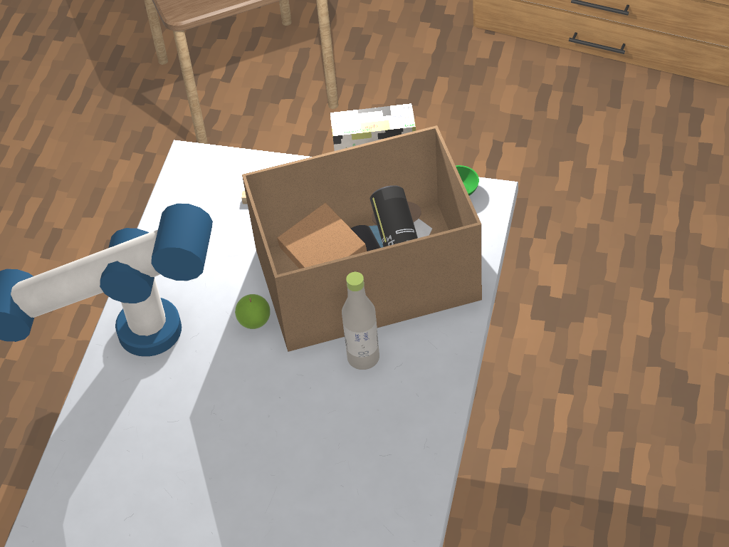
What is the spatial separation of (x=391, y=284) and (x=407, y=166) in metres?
0.28

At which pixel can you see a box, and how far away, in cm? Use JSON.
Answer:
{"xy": [320, 239], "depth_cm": 270.4}

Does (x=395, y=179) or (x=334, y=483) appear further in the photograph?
(x=395, y=179)

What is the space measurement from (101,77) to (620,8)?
1471mm

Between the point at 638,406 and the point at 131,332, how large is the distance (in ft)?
4.14

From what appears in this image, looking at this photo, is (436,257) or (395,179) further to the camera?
(395,179)

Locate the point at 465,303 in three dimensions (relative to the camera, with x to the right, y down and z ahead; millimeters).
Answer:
(192, 57, 2771)

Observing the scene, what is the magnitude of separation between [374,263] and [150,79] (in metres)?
1.78

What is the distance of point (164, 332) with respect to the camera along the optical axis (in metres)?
2.73

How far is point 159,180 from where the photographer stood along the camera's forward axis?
3.02 metres

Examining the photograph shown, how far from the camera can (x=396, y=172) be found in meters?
2.82

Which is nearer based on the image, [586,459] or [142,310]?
[142,310]

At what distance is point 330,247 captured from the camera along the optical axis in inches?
106.04

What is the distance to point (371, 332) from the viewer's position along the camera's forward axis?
8.594 ft

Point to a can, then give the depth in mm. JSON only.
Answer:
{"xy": [393, 215], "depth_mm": 2696}

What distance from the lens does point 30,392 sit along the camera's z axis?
3.52 metres

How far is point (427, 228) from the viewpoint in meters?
2.79

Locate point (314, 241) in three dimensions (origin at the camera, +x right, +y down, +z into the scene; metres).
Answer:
(-0.093, -0.058, 2.703)

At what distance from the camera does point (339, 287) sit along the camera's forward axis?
2.63 metres
